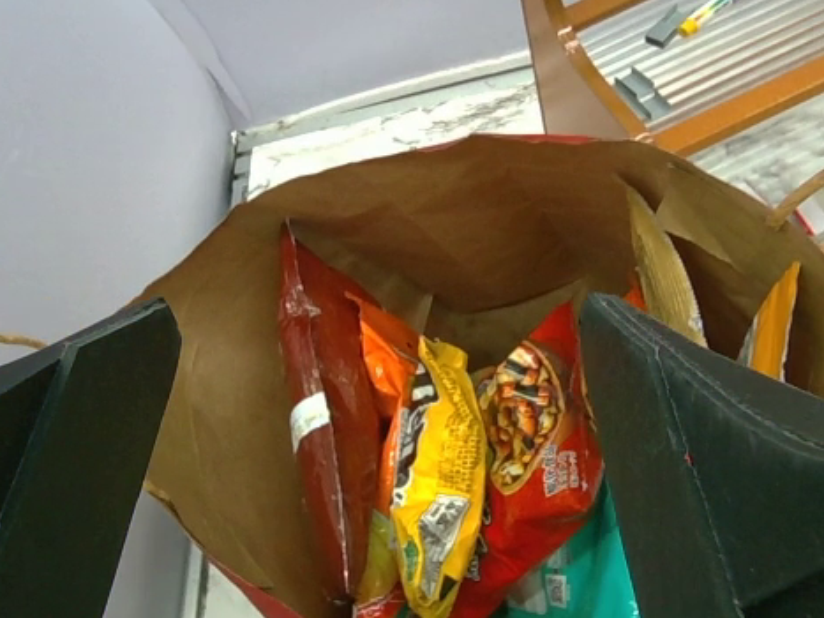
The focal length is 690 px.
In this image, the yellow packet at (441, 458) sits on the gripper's right.
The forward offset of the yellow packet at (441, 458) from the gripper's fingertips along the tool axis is 2.5 cm.
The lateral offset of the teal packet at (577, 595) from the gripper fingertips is 7.2 cm to the right.
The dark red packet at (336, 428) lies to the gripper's left.
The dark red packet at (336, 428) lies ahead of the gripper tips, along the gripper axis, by 4.0 cm.
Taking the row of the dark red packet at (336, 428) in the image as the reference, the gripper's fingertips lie above it.
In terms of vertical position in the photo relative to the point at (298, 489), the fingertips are further up.
